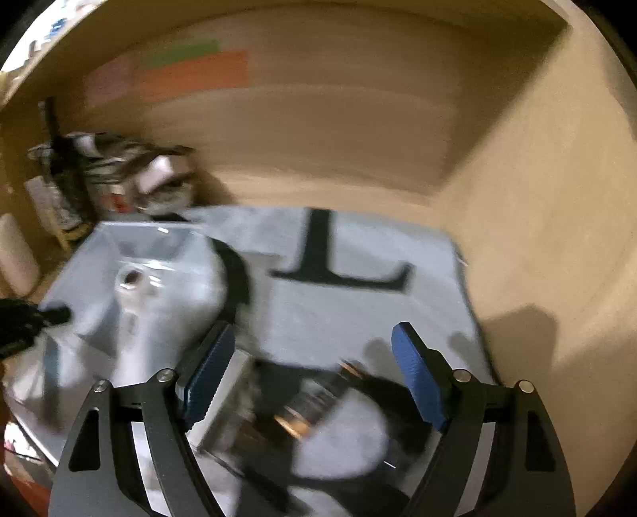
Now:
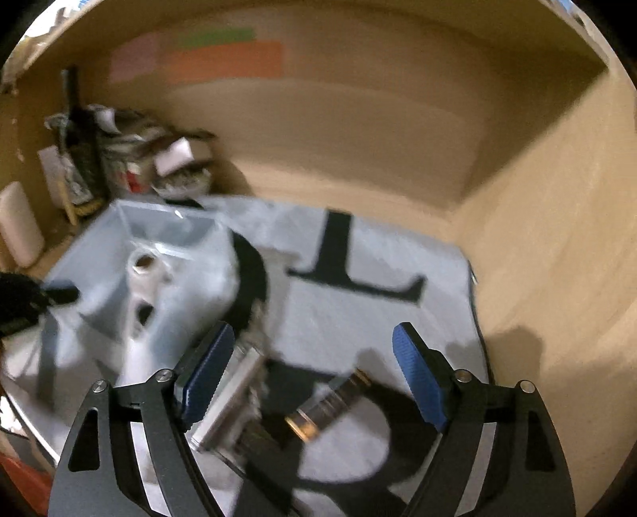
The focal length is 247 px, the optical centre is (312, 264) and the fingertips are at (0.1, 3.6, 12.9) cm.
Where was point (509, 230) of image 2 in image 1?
[490, 206]
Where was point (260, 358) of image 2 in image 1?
[249, 360]
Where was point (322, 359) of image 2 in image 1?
[310, 356]
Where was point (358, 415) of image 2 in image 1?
[350, 409]
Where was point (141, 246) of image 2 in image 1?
[128, 263]
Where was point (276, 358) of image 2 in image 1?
[264, 359]
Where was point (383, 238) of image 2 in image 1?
[366, 230]
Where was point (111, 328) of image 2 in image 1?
[108, 345]
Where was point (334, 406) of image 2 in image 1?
[326, 402]
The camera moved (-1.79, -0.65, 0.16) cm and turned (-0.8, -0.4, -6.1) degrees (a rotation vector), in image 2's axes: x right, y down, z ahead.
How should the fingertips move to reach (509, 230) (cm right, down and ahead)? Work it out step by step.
In image 1: (490, 206)
Lens distortion: too large to triangulate
Depth by eye ≈ 21.6 cm
Right of the camera ≈ 22.8 cm
Down from the camera ≈ -4.0 cm
From the fingertips = (right, down, depth) - fingertips = (22.8, -4.0, 21.6) - (0.1, 3.6, 12.9) = (22.7, -7.6, 8.7) cm
Between the fingers? no
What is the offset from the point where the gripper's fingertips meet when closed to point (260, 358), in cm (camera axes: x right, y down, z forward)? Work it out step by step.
In image 1: (249, 360)
Lens distortion: too large to triangulate
Depth by eye ≈ 19.2 cm
Right of the camera ≈ -4.3 cm
Down from the camera ≈ 7.8 cm
From the fingertips = (right, down, depth) - fingertips = (-4.3, 7.8, 19.2) - (0.1, 3.6, 12.9) = (-4.4, 4.2, 6.3) cm
Between the fingers? no
